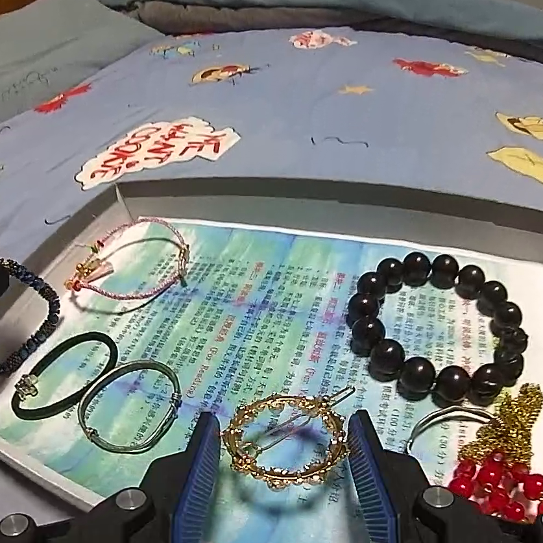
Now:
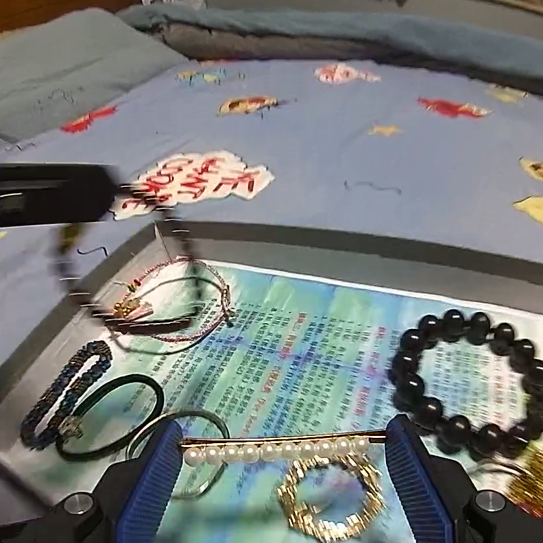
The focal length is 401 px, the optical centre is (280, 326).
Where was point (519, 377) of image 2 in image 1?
[489, 320]
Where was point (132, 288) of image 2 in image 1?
[94, 249]
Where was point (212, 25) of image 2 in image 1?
[187, 0]
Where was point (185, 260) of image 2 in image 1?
[147, 220]
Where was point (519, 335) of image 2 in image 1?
[489, 277]
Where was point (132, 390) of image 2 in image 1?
[89, 348]
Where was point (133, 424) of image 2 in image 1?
[87, 379]
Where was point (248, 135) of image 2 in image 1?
[219, 101]
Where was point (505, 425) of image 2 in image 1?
[473, 370]
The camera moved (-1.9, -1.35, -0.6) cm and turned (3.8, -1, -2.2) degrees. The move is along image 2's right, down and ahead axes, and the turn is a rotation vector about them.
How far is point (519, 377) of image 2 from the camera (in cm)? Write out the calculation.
Match in image 1: (489, 320)
Lens distortion: too large to triangulate
Estimated depth ~ 17.7 cm
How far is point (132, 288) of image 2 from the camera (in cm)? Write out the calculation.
Match in image 1: (94, 249)
Lens distortion: too large to triangulate
Estimated depth ~ 25.4 cm
